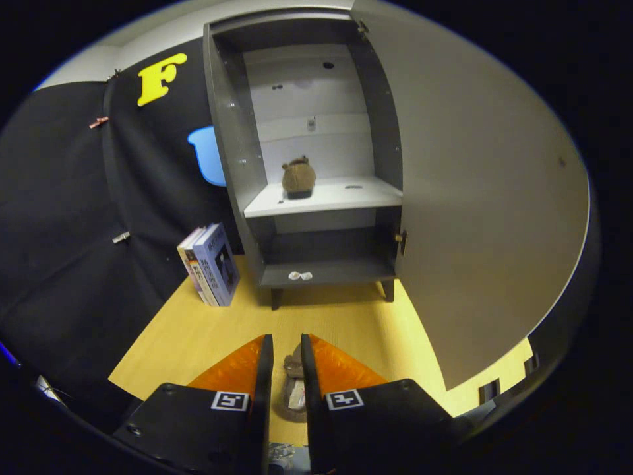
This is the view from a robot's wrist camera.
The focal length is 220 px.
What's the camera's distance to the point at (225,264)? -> 58.9 centimetres
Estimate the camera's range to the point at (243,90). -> 41.2 centimetres
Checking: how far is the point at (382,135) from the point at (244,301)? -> 64.2 centimetres
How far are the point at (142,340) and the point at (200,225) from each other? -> 51.3 centimetres
